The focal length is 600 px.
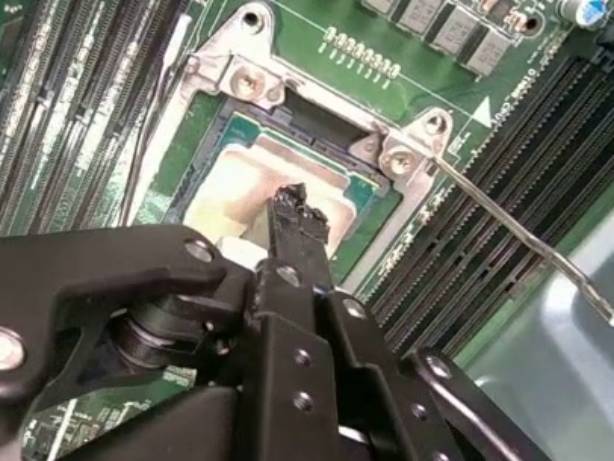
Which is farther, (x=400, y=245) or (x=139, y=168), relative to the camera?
(x=400, y=245)

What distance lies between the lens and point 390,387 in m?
0.099

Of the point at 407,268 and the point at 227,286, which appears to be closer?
the point at 227,286

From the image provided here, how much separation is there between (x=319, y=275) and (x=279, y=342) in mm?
47

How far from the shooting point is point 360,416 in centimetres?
10.0

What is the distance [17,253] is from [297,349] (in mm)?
44

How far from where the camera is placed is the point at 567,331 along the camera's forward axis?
0.609ft

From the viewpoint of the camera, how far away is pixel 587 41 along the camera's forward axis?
158 mm

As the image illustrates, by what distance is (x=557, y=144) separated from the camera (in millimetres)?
172

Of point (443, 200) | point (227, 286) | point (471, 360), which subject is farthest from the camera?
point (471, 360)

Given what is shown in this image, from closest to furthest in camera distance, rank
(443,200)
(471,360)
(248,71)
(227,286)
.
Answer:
(227,286), (248,71), (443,200), (471,360)

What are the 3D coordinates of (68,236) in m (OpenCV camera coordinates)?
(-0.038, 0.001, 0.093)

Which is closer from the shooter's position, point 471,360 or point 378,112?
point 378,112

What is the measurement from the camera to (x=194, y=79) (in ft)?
0.499

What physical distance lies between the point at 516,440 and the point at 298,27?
0.105 m

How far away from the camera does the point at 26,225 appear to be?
0.163 m

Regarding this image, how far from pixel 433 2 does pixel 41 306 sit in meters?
0.114

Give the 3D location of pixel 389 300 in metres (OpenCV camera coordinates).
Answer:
(0.026, 0.022, 0.192)

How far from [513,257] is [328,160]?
68 mm

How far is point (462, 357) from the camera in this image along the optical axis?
0.676 feet

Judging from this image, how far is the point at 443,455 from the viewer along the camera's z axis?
0.291ft

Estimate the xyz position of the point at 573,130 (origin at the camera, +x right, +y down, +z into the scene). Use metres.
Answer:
(0.071, -0.027, 0.171)

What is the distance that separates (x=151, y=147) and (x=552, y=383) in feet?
0.438
